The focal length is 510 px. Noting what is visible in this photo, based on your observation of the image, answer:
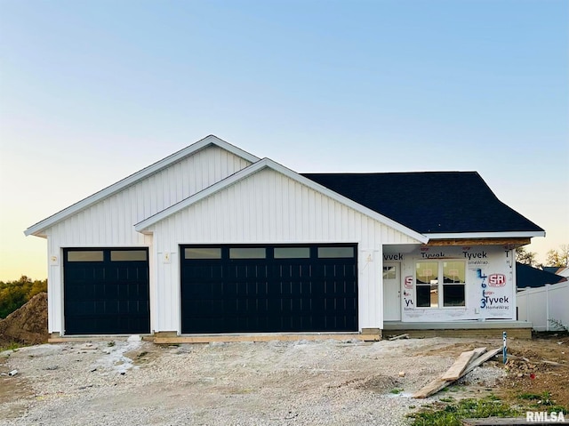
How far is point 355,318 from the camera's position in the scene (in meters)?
13.8

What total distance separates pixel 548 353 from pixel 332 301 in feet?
17.2

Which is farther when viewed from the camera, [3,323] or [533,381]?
[3,323]

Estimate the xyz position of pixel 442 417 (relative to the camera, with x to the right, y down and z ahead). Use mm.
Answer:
(1986, 2574, 6398)

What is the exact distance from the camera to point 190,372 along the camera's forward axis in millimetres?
10312

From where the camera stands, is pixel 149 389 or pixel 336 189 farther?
pixel 336 189

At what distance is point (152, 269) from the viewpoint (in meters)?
14.2

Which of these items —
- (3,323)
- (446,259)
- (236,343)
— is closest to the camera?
(236,343)

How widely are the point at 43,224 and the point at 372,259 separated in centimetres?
897

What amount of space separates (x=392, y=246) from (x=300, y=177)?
3.52m

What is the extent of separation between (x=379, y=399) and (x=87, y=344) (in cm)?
890

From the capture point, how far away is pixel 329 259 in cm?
1384

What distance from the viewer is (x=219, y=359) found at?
1152cm

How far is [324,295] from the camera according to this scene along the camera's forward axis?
13789 millimetres

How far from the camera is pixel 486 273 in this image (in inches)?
627

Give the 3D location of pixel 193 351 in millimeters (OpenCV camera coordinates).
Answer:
(-2235, 3402, 12469)

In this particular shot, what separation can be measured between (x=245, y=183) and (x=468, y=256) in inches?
297

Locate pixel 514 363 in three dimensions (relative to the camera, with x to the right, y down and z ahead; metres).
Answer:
(4.33, 2.83, 9.57)

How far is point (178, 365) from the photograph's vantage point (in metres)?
11.0

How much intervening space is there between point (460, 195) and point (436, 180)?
1.31m

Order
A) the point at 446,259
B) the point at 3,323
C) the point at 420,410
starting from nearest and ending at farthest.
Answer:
the point at 420,410
the point at 446,259
the point at 3,323

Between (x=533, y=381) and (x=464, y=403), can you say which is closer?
(x=464, y=403)

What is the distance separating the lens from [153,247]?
13719mm
